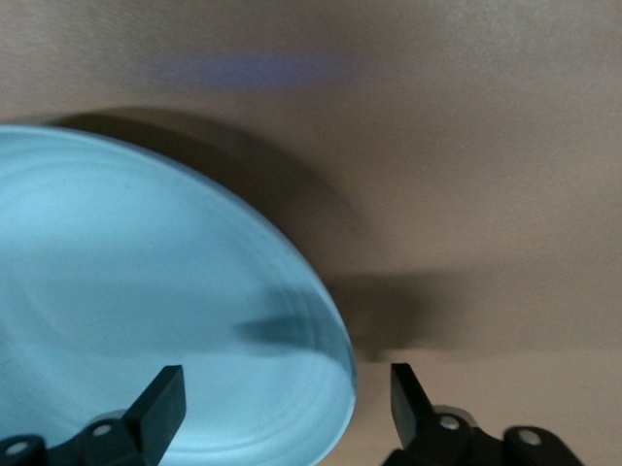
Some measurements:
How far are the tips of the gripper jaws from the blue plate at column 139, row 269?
7.7 centimeters.

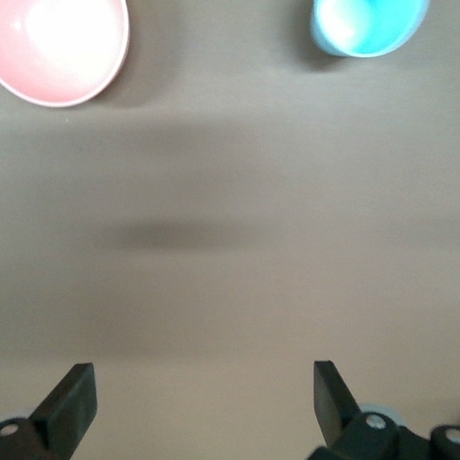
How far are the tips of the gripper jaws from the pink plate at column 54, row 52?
33.9 centimeters.

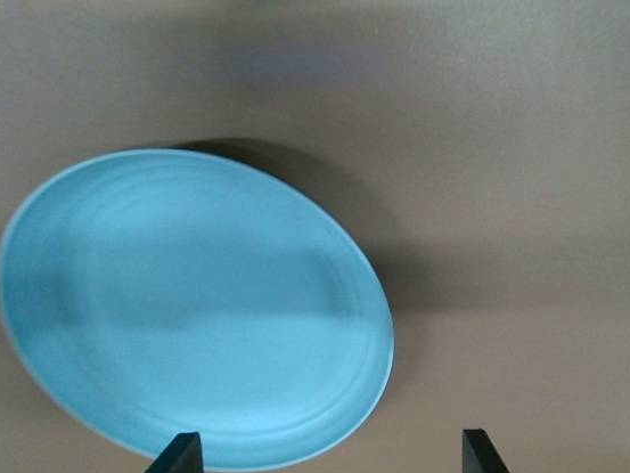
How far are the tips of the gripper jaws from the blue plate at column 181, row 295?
13.1 centimeters.

